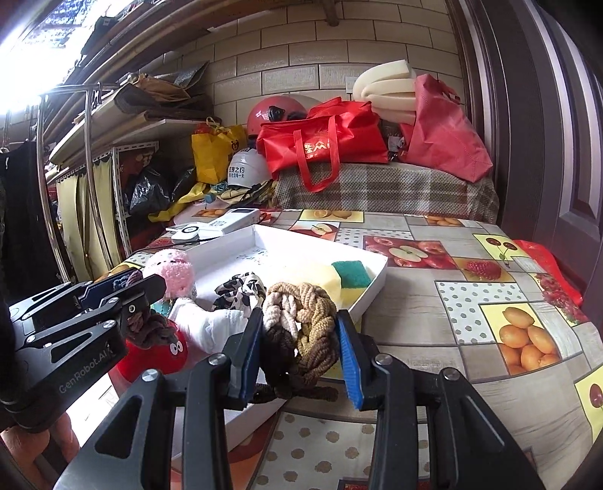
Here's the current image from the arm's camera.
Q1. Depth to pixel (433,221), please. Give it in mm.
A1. approx. 500 mm

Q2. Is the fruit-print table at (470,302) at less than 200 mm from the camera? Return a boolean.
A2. false

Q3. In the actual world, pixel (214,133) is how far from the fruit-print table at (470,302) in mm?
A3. approx. 992 mm

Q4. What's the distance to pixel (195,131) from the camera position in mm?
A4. approx. 762 mm

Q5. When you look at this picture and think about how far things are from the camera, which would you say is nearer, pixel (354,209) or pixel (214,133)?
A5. pixel (354,209)

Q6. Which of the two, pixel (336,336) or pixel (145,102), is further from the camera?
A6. pixel (145,102)

